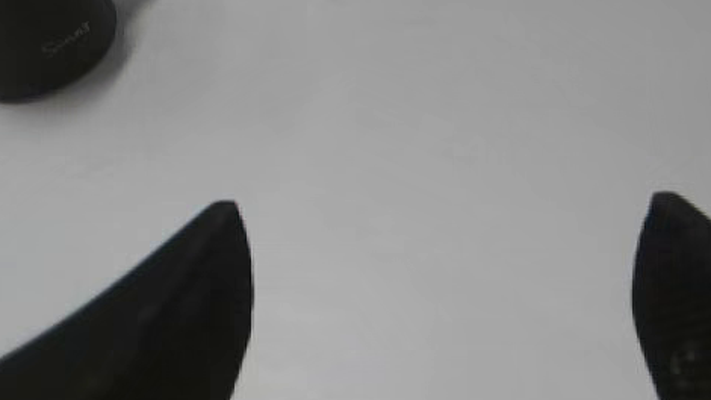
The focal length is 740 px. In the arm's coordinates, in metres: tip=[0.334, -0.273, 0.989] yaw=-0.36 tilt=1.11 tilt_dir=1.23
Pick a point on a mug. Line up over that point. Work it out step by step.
Mug: at (40, 6)
Where the gripper would land: below the image
Offset right in the image ≈ -0.204 m
Offset up in the image ≈ 0.217 m
Image right, in the arm's axes = (cos(yaw), sin(yaw)) = (cos(-0.36), sin(-0.36)) = (0.936, -0.352)
Image up, in the arm's axes = (-sin(yaw), cos(yaw)) = (0.352, 0.936)
Move = offset right * image right + offset up * image up = -0.204 * (0.936, -0.352) + 0.217 * (0.352, 0.936) = (-0.115, 0.275) m
Target = tip + move = (0.334, -0.273) + (-0.115, 0.275) = (0.219, 0.002) m
Distance to move = sqrt((-0.115)^2 + 0.275^2) = 0.298 m
Lined up before the move (within 0.02 m)? 0.298 >= 0.02, so no
